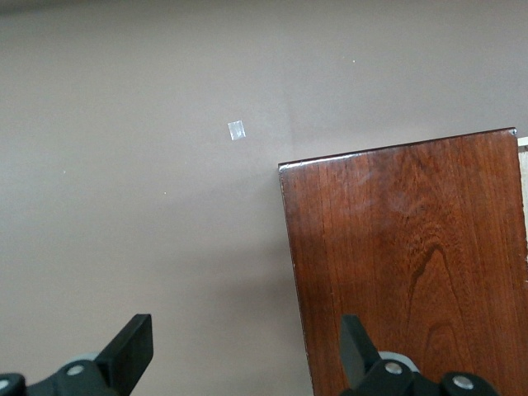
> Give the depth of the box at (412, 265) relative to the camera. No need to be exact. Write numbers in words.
Thirty-five centimetres
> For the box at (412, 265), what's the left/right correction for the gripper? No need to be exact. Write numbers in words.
Seventeen centimetres to the right
